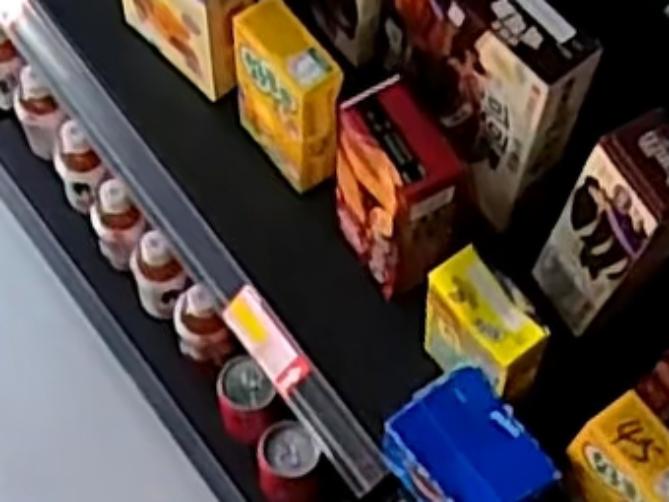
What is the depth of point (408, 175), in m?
0.91
